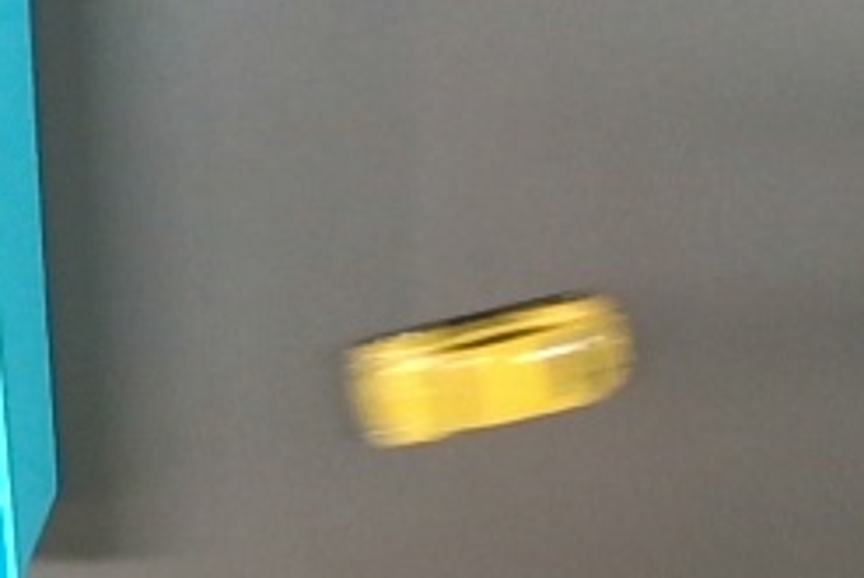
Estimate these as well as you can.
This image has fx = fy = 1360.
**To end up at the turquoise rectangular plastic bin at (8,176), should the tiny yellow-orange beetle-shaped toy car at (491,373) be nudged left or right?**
Left.

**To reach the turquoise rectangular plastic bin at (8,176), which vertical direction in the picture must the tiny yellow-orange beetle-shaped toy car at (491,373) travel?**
Up.

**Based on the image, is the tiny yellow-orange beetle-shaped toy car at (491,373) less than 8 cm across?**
Yes.

